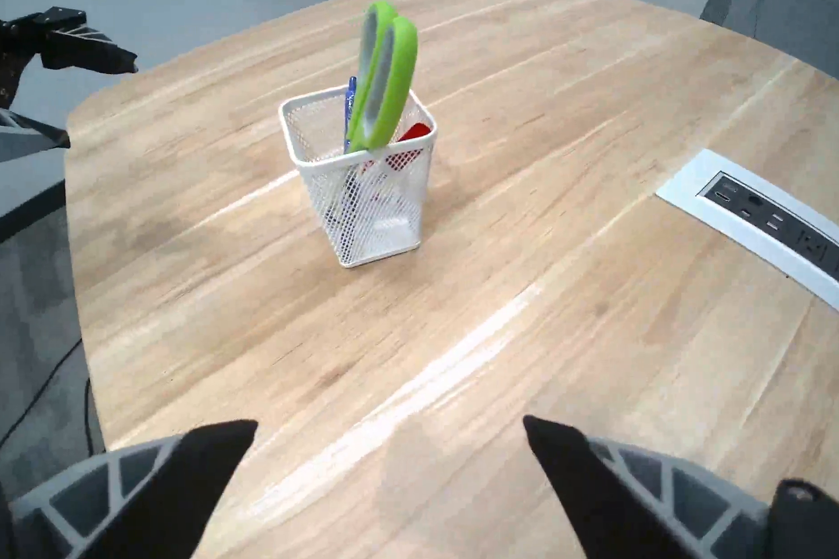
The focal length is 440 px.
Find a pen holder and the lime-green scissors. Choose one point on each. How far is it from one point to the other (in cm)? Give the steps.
Pen holder: at (367, 196), depth ≈ 29.3 cm
Lime-green scissors: at (387, 57), depth ≈ 20.8 cm
Gap in the image plane ≈ 5.0 cm
Depth gap = 29.3 - 20.8 = 8.5 cm
Straight-line distance = √(gap in the image plane² + depth gap²) = √(5.0² + 8.5²) = 9.9 cm
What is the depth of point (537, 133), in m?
0.456
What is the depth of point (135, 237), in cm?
41.0
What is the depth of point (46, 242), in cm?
162.7
